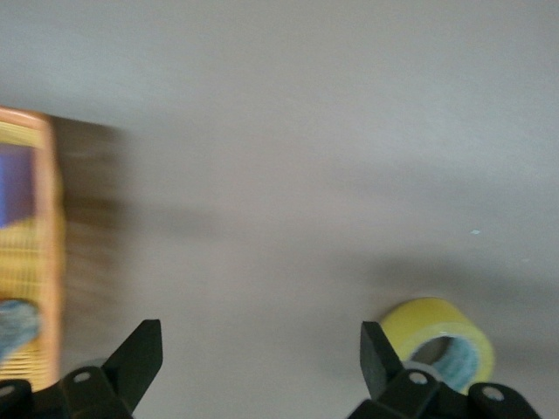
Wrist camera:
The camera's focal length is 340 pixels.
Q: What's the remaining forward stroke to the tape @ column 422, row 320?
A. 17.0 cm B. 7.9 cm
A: A. 17.0 cm
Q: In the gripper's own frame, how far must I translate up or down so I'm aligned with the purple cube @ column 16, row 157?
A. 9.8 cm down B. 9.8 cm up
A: B. 9.8 cm up
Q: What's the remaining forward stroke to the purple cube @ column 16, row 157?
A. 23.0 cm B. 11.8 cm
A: B. 11.8 cm
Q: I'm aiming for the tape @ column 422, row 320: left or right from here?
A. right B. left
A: A. right
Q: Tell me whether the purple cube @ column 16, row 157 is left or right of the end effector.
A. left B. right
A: A. left
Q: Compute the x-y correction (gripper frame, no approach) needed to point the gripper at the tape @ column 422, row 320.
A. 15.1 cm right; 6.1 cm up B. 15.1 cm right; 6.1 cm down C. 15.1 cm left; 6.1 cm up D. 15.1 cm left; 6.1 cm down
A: B. 15.1 cm right; 6.1 cm down
